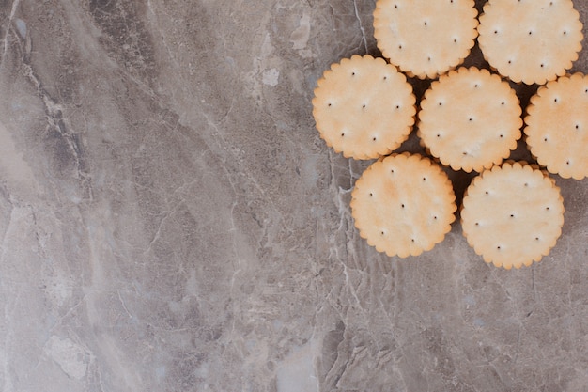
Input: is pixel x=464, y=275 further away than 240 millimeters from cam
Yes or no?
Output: yes
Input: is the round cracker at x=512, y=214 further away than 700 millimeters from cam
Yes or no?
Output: no
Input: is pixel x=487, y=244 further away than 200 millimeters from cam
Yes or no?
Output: yes
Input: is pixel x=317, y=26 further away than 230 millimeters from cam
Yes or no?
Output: yes
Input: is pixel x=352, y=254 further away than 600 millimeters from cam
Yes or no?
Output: no
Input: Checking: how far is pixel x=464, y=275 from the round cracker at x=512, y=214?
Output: 4 centimeters
